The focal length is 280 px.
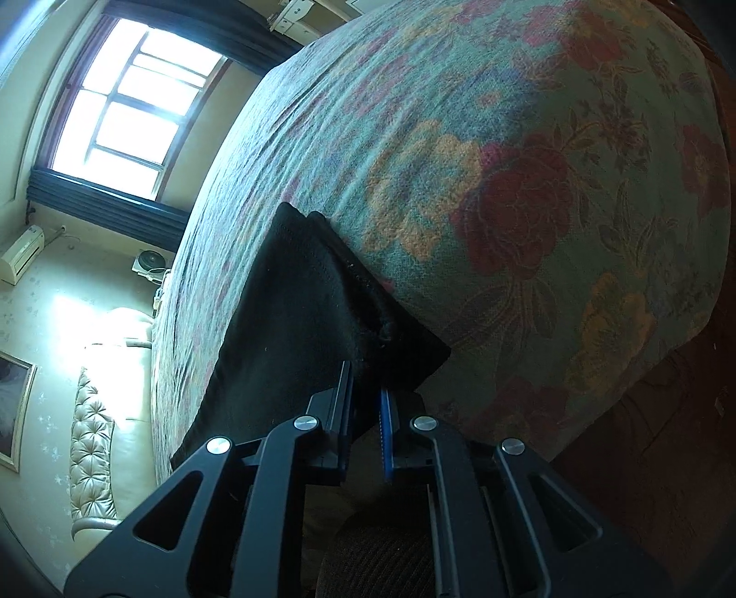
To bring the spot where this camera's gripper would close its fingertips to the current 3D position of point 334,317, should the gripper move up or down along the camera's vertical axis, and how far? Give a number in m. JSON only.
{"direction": "up", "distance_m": 0.025}

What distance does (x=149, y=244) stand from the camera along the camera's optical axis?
252.3 cm

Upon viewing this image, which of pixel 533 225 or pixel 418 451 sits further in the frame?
pixel 533 225

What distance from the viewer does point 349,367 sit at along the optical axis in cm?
11.5

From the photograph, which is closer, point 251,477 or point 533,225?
point 251,477

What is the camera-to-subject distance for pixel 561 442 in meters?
0.073

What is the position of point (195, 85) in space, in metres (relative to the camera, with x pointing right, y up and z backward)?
(-1.877, 2.276, -1.962)

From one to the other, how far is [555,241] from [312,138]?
26.5cm

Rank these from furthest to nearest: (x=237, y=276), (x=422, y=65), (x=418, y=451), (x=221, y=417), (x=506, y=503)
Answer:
(x=237, y=276) → (x=221, y=417) → (x=422, y=65) → (x=418, y=451) → (x=506, y=503)

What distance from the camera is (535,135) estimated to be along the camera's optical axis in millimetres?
96

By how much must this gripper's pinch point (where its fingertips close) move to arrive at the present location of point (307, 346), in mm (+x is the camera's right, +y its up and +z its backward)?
(-38, 7, -34)

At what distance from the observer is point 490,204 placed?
0.359 feet

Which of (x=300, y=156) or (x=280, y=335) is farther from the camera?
(x=300, y=156)

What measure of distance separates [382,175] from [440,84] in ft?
0.252

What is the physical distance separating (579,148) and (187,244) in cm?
114.2

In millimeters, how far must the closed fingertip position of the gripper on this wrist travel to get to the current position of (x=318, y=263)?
75

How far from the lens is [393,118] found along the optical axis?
0.557 ft

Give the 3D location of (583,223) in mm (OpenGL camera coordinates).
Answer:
(81, 28, -82)

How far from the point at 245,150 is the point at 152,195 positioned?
3.085m

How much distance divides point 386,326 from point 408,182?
0.080m

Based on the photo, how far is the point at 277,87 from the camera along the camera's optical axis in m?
0.604

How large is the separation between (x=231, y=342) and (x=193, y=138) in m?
3.215

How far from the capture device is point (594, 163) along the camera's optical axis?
0.078 m

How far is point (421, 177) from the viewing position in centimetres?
14.0

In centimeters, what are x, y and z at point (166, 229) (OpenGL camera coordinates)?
(-229.9, 75.9, -254.8)

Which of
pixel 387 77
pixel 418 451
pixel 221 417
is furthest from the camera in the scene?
pixel 221 417

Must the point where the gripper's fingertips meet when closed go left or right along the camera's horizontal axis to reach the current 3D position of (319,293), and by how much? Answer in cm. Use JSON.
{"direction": "left", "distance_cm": 3.0}
